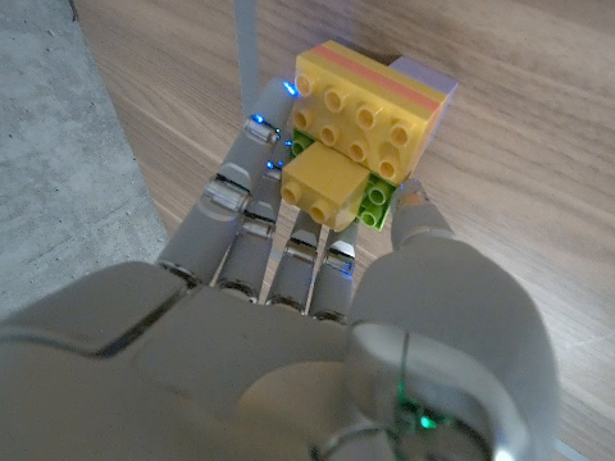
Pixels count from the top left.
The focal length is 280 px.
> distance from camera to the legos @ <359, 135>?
12.1 cm
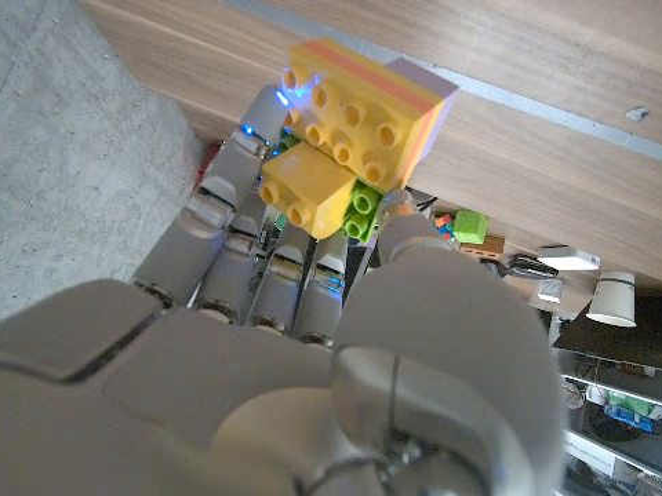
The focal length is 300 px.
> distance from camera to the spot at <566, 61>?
27.5 cm
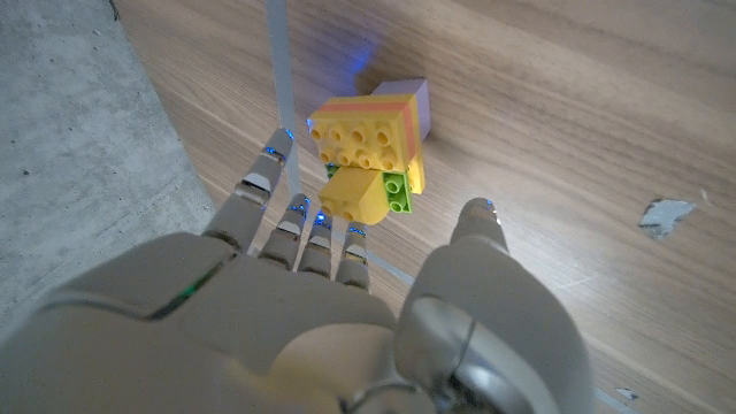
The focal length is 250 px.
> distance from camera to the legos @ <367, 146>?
15.0 cm
